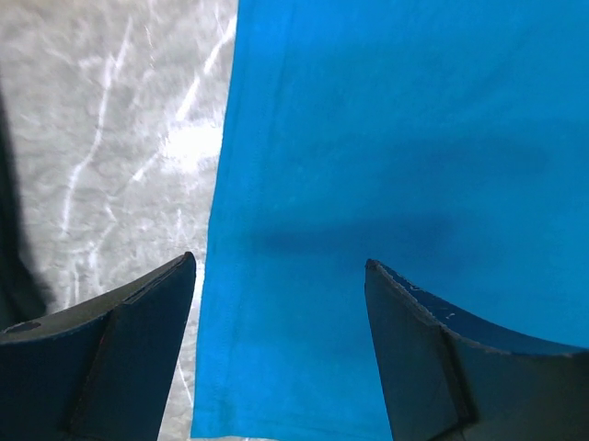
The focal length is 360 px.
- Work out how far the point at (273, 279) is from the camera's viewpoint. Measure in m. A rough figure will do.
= 0.21
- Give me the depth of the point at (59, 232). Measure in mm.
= 218
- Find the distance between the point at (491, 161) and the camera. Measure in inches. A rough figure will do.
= 7
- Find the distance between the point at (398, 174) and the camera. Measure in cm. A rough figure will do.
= 19
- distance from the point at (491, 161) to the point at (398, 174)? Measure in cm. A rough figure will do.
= 5
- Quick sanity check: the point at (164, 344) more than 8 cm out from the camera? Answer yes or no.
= Yes
